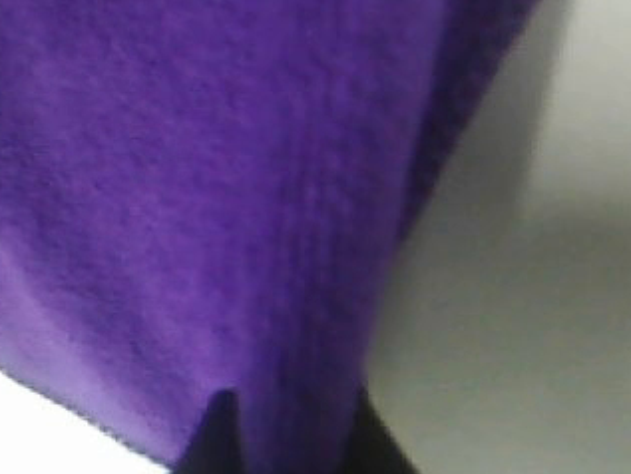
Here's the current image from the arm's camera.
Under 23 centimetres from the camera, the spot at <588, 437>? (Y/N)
Y.
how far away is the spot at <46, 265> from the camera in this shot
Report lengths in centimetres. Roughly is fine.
14 centimetres.
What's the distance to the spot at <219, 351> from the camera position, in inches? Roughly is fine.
5 inches.
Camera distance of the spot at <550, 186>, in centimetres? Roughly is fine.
9 centimetres.
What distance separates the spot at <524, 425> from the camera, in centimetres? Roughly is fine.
11 centimetres.
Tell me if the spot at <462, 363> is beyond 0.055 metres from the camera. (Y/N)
Y.
